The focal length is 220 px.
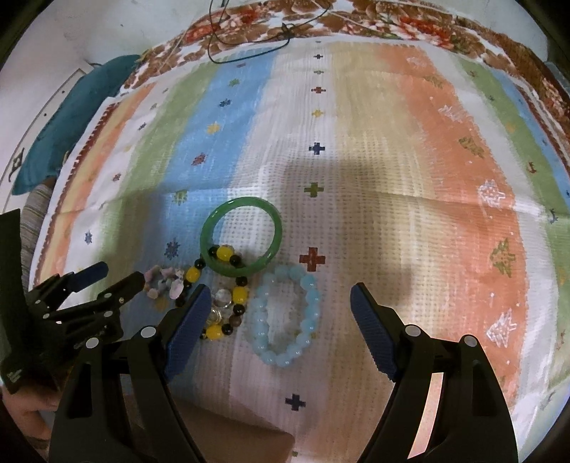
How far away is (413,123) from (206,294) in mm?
262

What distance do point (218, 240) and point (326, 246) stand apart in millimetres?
95

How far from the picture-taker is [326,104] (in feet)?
0.760

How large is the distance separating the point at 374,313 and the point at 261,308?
0.097 meters

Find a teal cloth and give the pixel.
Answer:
(71, 118)

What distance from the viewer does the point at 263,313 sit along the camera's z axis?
16.0 centimetres

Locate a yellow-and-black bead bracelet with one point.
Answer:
(223, 285)

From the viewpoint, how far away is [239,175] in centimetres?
21.3

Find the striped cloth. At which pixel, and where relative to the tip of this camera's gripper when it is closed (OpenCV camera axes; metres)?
[409, 177], offset (0.114, -0.087, 0.044)

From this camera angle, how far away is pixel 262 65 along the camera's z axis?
1.014 ft

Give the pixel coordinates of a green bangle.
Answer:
(241, 235)

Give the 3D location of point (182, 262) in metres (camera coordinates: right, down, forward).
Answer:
(-0.098, 0.028, 0.194)

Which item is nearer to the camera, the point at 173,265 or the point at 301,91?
the point at 173,265

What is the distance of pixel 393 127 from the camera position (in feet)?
0.654

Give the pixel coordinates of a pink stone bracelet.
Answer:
(162,281)

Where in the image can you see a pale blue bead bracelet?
(285,316)

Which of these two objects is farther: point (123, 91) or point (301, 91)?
point (123, 91)

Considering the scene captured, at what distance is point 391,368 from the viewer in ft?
0.201

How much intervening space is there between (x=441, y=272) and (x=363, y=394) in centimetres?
11.1

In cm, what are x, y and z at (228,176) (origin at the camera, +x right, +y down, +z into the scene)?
(-5.7, -5.8, 21.6)

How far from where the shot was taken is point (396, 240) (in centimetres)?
15.6

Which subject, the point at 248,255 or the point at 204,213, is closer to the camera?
the point at 248,255

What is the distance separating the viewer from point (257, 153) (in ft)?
0.722
